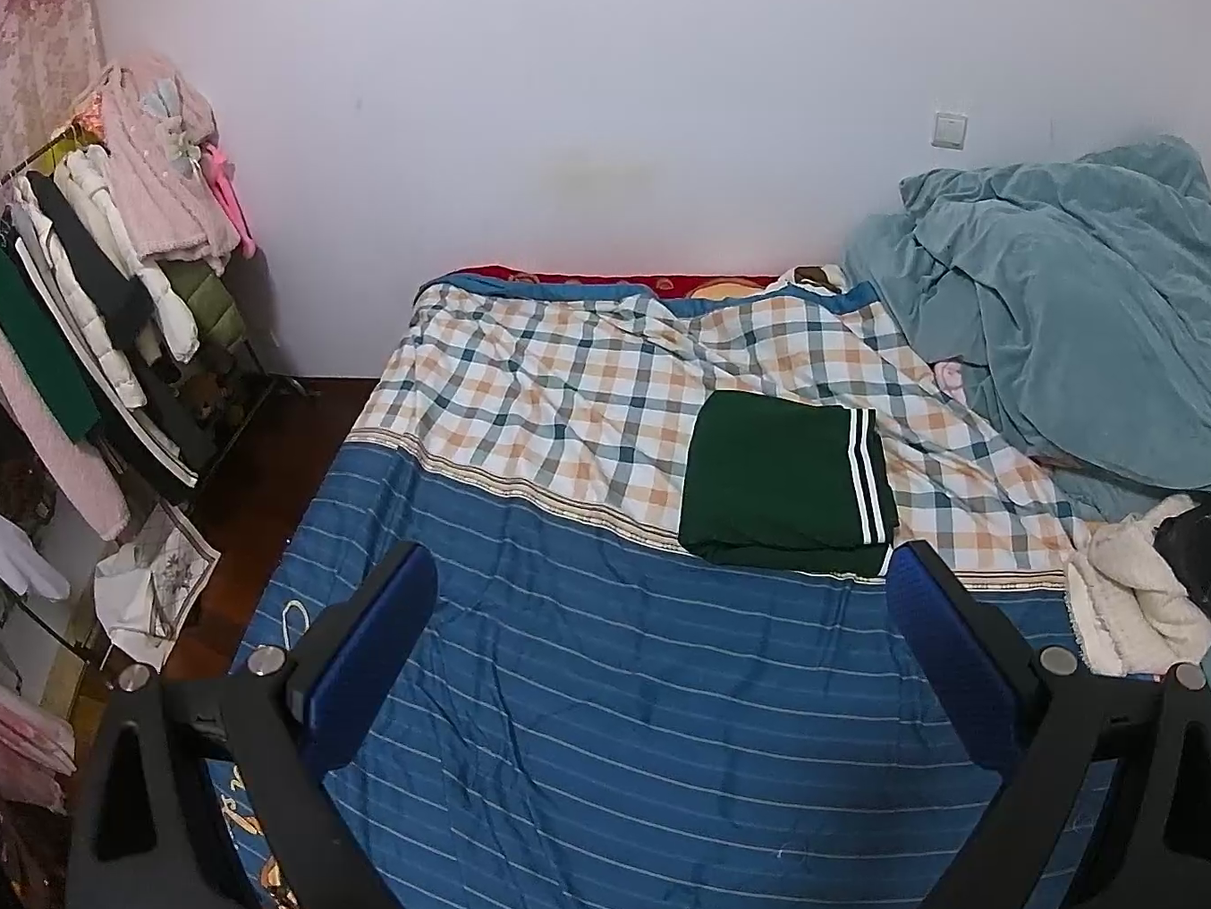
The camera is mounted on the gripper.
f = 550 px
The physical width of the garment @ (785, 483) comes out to 32.3cm.
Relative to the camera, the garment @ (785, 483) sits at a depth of 80.0cm.
